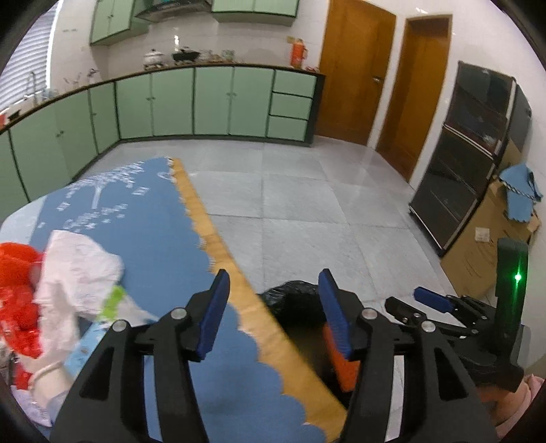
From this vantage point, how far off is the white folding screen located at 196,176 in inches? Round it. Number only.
no white folding screen in view
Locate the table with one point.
218,241
